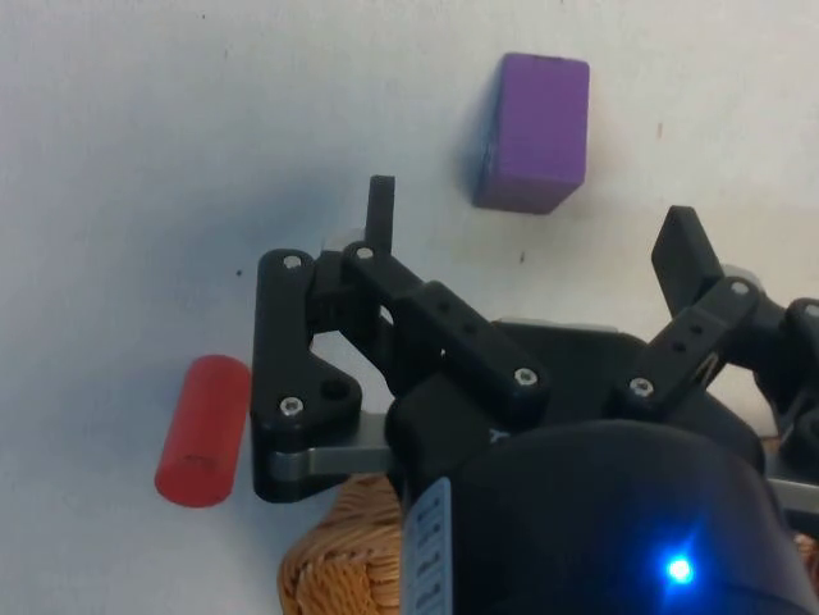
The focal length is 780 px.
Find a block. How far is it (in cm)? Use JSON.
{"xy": [531, 132], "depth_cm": 24.9}
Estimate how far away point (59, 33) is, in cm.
25.2
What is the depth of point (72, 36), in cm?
25.3
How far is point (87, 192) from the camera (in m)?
0.287
